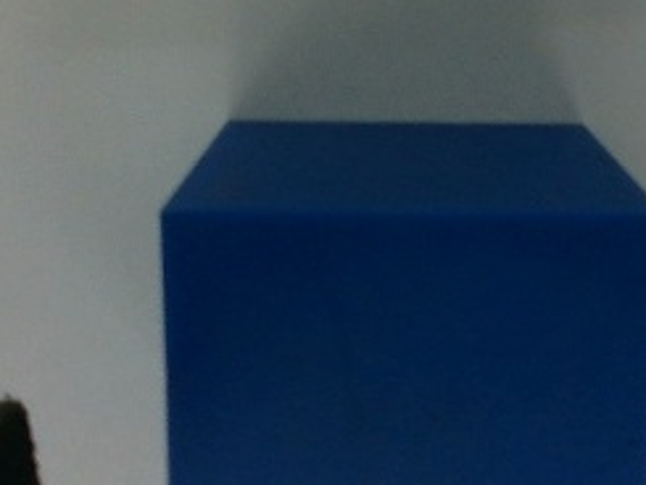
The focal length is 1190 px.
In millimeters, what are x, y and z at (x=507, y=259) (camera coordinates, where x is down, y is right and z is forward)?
(2, 19, 122)

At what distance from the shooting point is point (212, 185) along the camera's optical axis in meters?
0.132

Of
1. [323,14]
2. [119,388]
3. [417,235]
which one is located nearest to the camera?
[417,235]

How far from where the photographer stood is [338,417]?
0.422ft

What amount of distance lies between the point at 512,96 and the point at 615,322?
0.045m

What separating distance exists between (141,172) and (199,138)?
0.010 meters

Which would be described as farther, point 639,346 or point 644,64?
point 644,64

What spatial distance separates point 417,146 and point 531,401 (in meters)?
0.038

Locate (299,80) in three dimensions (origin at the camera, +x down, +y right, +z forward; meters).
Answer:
(-0.022, -0.003, 0.160)

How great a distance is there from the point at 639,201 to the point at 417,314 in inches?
1.08

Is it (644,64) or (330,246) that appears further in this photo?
(644,64)

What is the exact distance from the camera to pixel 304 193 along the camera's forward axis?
0.129 metres

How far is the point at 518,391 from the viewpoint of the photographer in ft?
0.415

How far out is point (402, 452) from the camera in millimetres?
129

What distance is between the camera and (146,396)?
0.602 feet

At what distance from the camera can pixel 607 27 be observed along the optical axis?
15.8 cm

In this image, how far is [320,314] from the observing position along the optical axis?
0.125 meters
